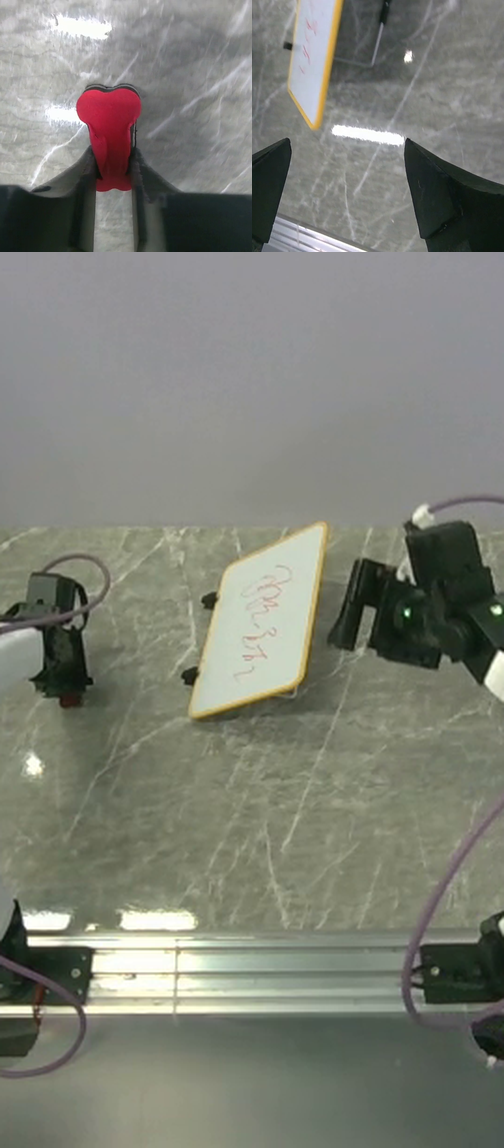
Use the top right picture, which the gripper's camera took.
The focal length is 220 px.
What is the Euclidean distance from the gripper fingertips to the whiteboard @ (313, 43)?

About 15.7 cm.

